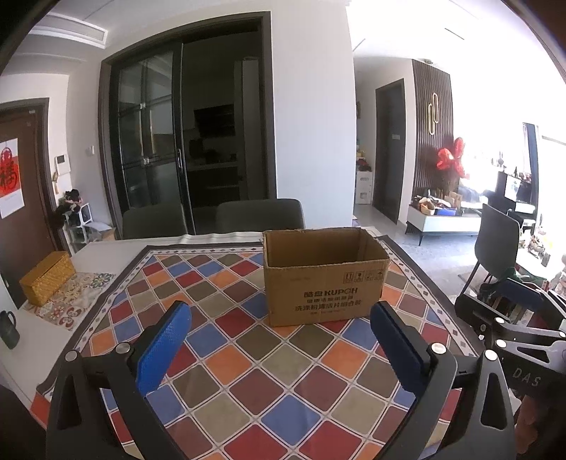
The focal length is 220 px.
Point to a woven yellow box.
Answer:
(48, 278)

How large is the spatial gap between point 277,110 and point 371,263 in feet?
4.365

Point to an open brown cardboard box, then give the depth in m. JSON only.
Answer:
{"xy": [324, 276], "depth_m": 0.362}

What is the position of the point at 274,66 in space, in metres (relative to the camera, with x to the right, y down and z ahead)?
(-0.041, -1.199, 1.144)

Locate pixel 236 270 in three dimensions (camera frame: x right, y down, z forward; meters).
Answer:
(-0.128, 0.087, 0.614)

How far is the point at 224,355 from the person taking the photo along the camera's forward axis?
35.3 cm

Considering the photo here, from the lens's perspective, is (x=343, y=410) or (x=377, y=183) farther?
(x=377, y=183)

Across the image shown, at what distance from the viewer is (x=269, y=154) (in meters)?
1.433

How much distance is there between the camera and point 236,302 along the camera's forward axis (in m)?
0.492

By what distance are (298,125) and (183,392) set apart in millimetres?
1532

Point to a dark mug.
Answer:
(9, 329)

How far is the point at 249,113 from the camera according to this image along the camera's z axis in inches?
57.24

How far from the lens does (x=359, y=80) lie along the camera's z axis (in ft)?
10.083

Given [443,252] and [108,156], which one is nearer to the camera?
[108,156]

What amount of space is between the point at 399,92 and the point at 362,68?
96.0 cm

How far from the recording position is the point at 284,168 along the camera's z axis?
148.2 cm

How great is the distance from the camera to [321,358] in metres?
0.345

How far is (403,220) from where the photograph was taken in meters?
2.610

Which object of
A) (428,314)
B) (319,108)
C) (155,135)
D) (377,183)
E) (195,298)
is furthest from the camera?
(377,183)

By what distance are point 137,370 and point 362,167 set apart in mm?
3990

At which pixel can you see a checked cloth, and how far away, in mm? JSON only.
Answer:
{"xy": [255, 360], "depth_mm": 346}
